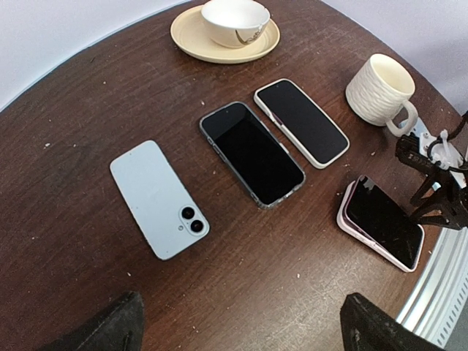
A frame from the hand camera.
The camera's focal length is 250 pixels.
Input: If you cut the picture in two and binned the half without the white mug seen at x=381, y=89, which half, right or left, did you bin?
Output: left
Input: If I widen the canvas only on the side opposite where the white mug lies relative to the gripper, do I extend the right or left edge?
Output: left
